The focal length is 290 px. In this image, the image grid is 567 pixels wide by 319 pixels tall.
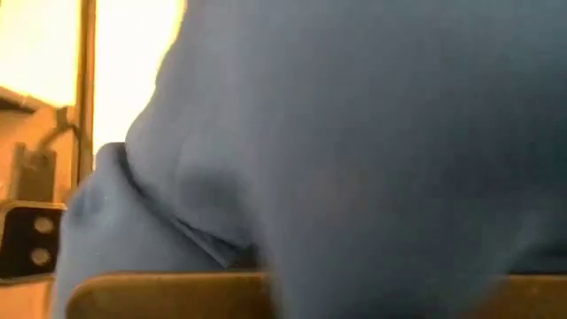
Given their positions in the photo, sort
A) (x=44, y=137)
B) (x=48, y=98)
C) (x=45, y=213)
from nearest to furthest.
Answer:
(x=45, y=213), (x=44, y=137), (x=48, y=98)

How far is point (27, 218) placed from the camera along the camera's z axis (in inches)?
6.84

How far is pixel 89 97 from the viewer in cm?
23.0

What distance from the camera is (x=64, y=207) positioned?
0.193 meters

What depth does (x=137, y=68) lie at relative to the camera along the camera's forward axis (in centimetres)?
22.1

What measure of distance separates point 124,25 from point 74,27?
2.32 inches

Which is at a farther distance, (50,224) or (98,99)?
(98,99)

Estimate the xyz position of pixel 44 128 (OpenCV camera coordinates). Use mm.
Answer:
(-179, -25, 216)

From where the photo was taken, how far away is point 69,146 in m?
0.220

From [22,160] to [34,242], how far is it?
0.058 meters

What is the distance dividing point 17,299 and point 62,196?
6.7cm

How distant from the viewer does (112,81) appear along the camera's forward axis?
0.746 ft

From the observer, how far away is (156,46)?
220mm

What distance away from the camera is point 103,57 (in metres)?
0.236

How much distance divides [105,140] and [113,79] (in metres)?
0.051

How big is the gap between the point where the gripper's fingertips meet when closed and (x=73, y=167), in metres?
0.200

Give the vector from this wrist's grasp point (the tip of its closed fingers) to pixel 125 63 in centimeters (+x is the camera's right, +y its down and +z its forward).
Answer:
(-13.4, -9.6, 11.8)

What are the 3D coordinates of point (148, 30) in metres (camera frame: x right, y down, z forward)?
(-0.105, -0.104, 0.226)

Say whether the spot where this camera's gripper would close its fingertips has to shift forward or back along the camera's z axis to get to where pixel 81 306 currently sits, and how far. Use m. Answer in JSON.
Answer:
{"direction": "back", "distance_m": 0.072}

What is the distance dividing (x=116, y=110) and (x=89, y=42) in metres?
0.077

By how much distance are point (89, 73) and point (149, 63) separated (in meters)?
0.061

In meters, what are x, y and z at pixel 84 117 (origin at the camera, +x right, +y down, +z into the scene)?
(-0.156, -0.035, 0.227)

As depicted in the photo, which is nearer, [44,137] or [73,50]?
[44,137]

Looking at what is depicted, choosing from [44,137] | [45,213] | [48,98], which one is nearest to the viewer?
[45,213]

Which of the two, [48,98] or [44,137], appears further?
[48,98]

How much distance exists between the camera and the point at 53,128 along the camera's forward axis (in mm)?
219
